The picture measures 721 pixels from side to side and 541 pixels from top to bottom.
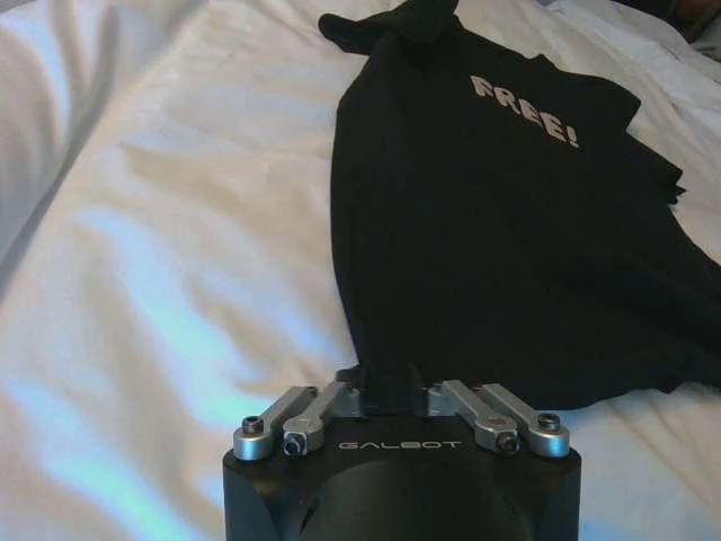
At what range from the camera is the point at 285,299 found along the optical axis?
0.234 meters

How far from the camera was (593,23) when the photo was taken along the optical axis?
53.72 inches

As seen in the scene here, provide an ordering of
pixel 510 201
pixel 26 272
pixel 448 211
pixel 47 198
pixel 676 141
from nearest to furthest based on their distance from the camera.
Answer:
1. pixel 26 272
2. pixel 47 198
3. pixel 448 211
4. pixel 510 201
5. pixel 676 141

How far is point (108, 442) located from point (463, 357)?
0.178 metres

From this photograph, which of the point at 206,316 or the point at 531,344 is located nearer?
the point at 206,316

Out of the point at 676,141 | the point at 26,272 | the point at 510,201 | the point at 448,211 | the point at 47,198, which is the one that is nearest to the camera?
the point at 26,272

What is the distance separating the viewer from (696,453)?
26.7 cm

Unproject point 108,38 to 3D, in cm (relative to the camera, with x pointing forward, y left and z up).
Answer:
(31.3, 18.0, 16.9)

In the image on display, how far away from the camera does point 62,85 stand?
0.271 metres

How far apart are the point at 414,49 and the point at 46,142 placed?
348 millimetres

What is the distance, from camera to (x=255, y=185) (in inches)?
10.86

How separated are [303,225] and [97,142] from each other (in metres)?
0.137

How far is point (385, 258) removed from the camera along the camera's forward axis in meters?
0.267

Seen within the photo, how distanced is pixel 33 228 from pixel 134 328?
0.271ft

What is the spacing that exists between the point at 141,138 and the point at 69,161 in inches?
1.70

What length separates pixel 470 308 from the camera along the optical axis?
0.274 m

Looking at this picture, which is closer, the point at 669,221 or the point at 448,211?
the point at 448,211

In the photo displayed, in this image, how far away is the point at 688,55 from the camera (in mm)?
1293

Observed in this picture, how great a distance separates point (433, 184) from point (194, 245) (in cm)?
17.9

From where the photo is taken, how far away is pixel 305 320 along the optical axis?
231 millimetres

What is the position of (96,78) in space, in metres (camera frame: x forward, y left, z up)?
(0.292, 0.176, 0.132)

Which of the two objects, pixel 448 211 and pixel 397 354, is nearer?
pixel 397 354

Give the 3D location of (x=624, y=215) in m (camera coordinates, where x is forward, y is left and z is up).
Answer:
(0.434, -0.258, 0.060)
